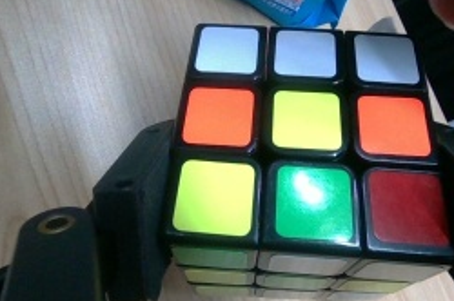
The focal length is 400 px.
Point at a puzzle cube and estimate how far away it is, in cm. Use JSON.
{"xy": [305, 142], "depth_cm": 7.3}
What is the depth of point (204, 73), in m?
0.082
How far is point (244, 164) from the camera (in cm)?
7.1
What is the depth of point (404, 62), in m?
0.083
